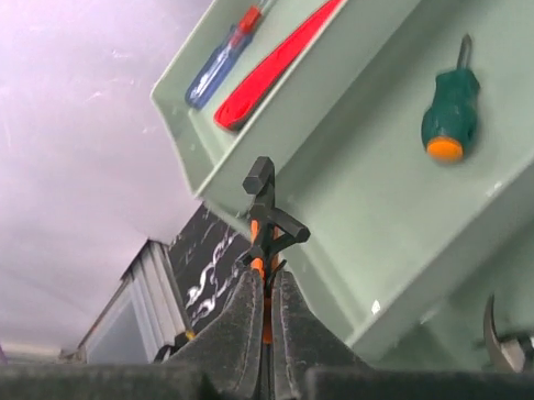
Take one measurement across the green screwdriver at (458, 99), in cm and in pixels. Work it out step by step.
True span ≈ 2.7 cm
Edges: (435, 92), (476, 106)
Span in the image = √((476 − 435)² + (106 − 92)²) = 43 px
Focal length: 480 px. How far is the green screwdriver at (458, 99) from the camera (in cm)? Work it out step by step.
Distance = focal length × true span ÷ span in the image = 480 × 2.7 ÷ 43 = 30.1 cm
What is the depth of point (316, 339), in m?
0.090
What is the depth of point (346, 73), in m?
0.311
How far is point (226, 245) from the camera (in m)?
0.667
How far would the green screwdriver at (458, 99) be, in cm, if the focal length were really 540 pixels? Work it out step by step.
Distance = focal length × true span ÷ span in the image = 540 × 2.7 ÷ 43 = 33.9 cm
